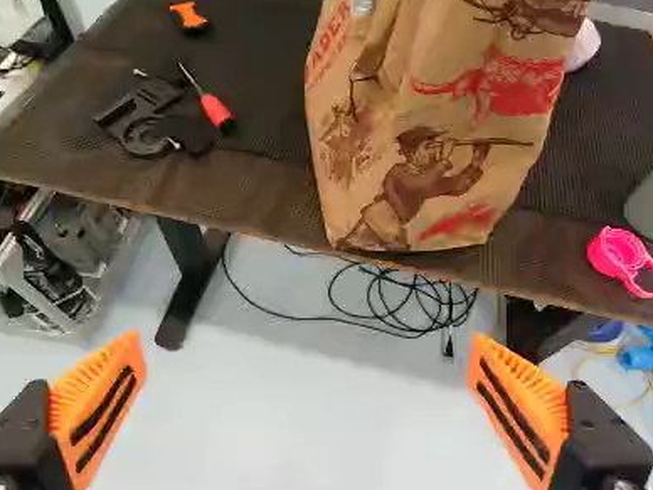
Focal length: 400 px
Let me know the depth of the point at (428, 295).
116.1 cm
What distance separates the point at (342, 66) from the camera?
44.8 cm
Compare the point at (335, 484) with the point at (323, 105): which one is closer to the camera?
the point at (323, 105)
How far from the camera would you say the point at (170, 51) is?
64.6 cm
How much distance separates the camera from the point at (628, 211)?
49.8 cm
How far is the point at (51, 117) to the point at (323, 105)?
38.6 cm
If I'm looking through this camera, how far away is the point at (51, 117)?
54.6 cm
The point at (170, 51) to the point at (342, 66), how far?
35.2 cm
